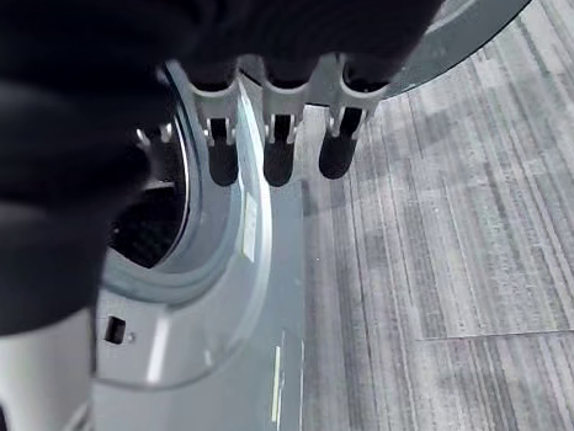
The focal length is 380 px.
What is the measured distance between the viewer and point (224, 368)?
1.293ft

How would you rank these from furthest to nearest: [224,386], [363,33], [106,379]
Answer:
[224,386] → [106,379] → [363,33]

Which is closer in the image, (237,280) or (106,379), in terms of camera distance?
(106,379)

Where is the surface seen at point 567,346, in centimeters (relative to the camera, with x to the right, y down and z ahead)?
(35.7, 16.8, 48.9)

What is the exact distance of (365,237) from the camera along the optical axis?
2.260 feet

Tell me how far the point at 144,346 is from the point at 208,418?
11.4 centimetres

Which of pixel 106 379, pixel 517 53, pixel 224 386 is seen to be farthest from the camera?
pixel 517 53

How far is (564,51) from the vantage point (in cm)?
75.6

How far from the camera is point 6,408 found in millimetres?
68

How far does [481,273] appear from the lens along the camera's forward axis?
1.902 feet

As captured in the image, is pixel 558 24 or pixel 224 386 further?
pixel 558 24

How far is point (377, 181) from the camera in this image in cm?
74.8

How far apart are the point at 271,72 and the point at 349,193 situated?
629 millimetres

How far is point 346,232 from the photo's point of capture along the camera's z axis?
70.9 centimetres

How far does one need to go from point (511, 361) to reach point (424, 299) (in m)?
0.137

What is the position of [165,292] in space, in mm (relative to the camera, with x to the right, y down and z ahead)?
(-105, 67, 325)

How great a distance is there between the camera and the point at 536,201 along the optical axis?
614 mm

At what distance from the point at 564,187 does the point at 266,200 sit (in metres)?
0.466

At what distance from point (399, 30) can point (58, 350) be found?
0.092m

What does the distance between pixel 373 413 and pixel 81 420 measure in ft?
1.721

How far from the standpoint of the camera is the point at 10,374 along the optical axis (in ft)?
0.215

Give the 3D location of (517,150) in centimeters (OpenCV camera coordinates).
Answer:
(38.3, -10.4, 67.6)

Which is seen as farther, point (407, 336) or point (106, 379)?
point (407, 336)
